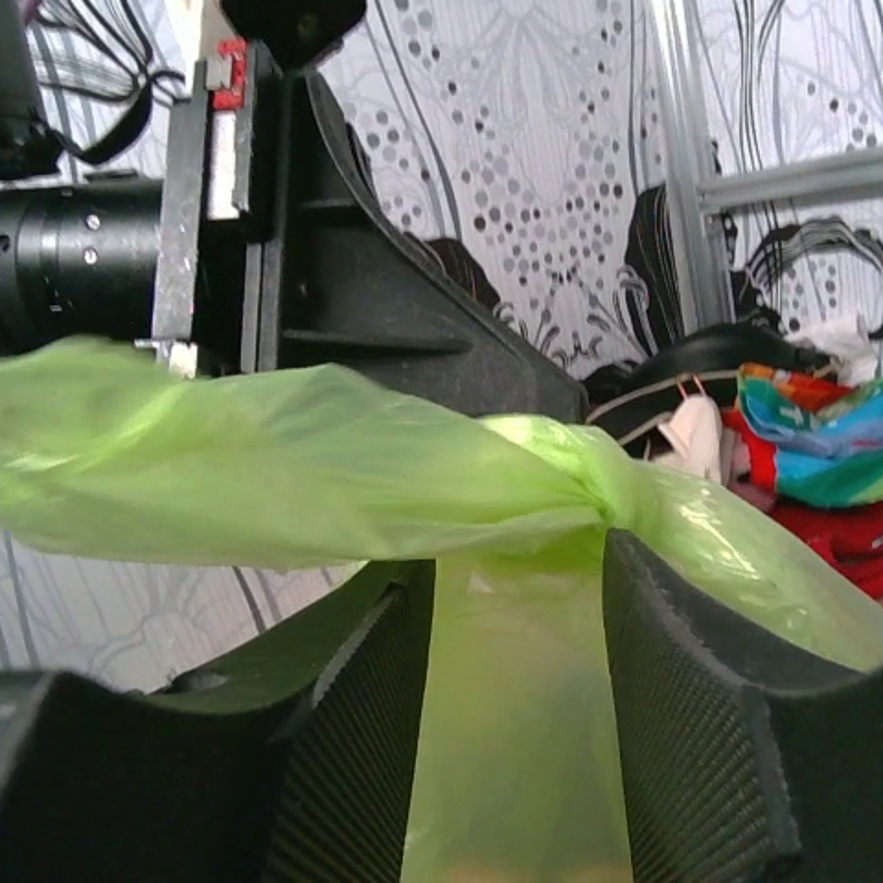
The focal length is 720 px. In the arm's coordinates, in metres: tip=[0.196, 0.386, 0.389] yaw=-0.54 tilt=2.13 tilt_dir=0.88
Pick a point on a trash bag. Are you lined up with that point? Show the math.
Trash bag: pixel (164, 479)
Spot straight below the gripper: (515, 539)
Offset right in the picture ≈ -0.052 m
Offset up in the picture ≈ -0.024 m (as if seen from straight overhead; perspective puts the point's pixel above the landing spot)
Picture right, in the arm's axes = (cos(yaw), sin(yaw)) = (cos(-0.54), sin(-0.54)) = (0.858, -0.514)
Picture up, in the arm's axes = (-sin(yaw), cos(yaw)) = (0.514, 0.858)
Move = offset right * picture right + offset up * picture up = -0.052 * (0.858, -0.514) + (-0.024) * (0.514, 0.858) = (-0.057, 0.006) m
New position = tip + move = (0.196, 0.386) + (-0.057, 0.006) = (0.139, 0.392) m
Distance to move = sqrt((-0.057)^2 + 0.006^2) = 0.057 m
Lined up (within 0.02 m)? 0.057 >= 0.02, so no
